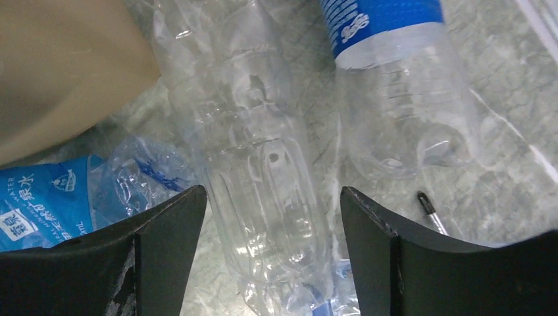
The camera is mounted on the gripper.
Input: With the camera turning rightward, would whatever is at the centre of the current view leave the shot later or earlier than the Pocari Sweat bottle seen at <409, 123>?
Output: earlier
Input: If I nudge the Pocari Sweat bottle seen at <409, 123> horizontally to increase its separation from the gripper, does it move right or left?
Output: right
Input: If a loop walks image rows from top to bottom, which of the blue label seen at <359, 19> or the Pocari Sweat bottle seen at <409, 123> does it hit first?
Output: the blue label
